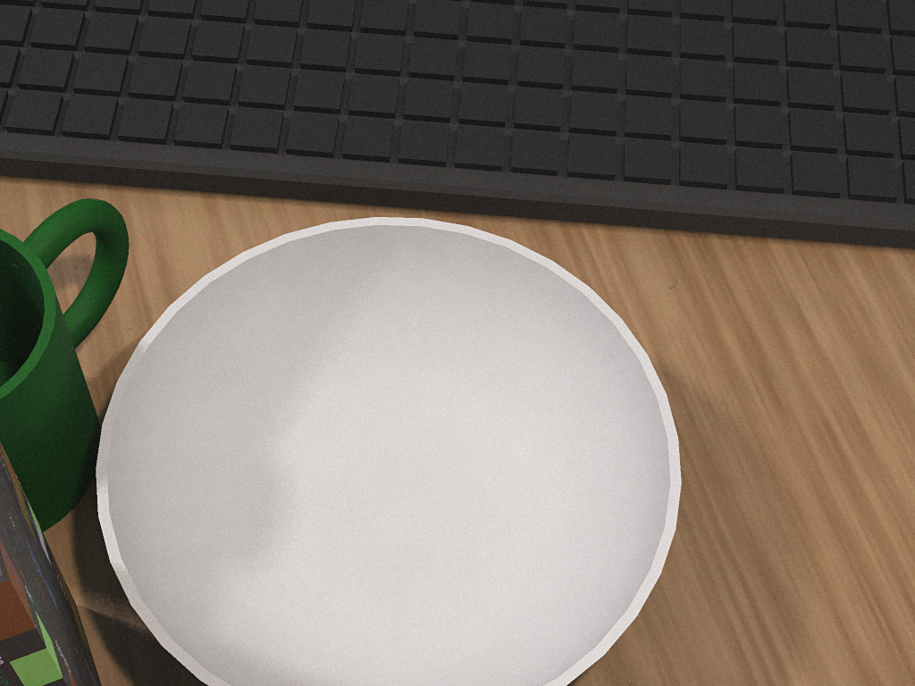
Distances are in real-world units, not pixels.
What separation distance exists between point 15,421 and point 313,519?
0.318 ft

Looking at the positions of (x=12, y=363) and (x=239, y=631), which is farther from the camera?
(x=12, y=363)

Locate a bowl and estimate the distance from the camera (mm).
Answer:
(388, 464), 481 mm

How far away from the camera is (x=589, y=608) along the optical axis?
43.9cm

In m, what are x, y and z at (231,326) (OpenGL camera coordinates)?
(-0.069, 0.005, -0.476)

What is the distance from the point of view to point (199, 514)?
1.512ft

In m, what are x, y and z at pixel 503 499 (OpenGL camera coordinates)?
(0.014, -0.048, -0.476)

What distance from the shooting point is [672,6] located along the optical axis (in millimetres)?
566

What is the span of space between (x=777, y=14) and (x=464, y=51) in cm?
11.6

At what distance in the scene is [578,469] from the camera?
0.471 meters

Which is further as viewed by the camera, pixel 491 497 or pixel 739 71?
pixel 739 71

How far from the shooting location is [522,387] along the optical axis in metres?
0.486

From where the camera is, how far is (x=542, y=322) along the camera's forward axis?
0.480 meters

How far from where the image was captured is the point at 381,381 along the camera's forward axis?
19.43 inches

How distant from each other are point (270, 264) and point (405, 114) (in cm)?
9.2

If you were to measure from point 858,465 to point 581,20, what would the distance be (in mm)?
188

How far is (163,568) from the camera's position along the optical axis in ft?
1.438

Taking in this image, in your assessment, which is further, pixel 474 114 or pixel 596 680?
pixel 474 114
